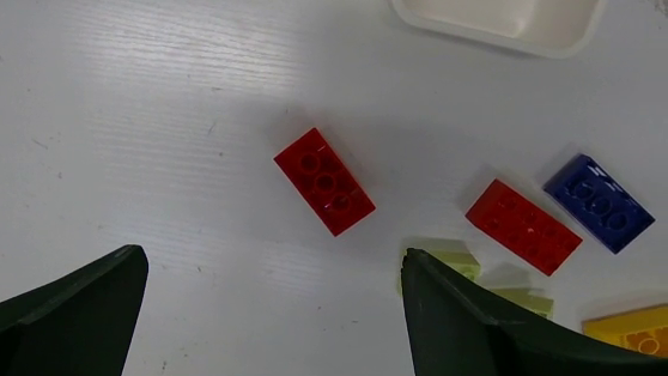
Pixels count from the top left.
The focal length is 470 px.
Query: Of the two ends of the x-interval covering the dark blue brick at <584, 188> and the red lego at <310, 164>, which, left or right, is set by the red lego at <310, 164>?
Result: Left.
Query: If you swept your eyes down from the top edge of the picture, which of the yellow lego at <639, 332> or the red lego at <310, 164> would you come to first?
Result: The red lego.
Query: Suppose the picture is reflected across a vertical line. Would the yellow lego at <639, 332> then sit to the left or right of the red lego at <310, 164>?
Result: Left.
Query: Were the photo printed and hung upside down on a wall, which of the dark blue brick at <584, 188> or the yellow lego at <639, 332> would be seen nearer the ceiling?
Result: The yellow lego.
